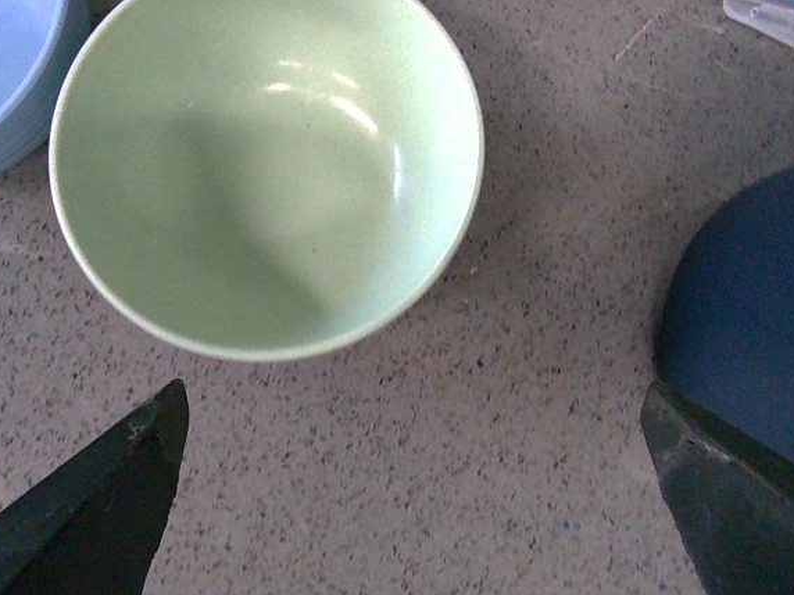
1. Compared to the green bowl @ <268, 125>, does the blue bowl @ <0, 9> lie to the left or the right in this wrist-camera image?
left
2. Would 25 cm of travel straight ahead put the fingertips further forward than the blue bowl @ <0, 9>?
yep
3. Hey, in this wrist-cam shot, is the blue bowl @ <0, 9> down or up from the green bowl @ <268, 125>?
up
